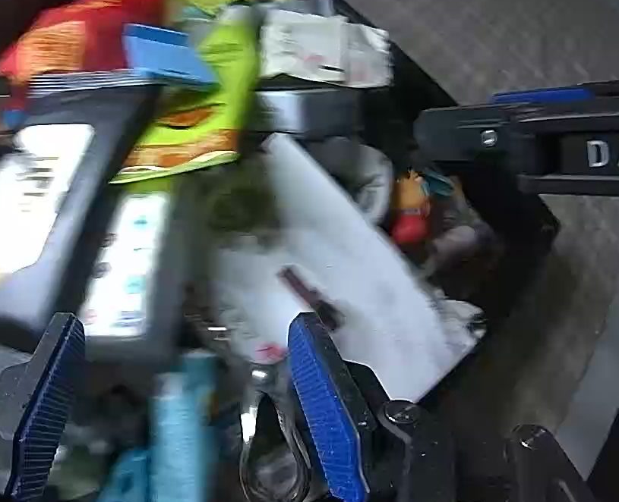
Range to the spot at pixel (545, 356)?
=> 26.2 cm
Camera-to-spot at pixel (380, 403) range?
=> 8.7 cm
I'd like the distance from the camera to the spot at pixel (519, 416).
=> 24.3 cm
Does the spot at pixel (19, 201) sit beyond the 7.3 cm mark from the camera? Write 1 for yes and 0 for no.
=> 1
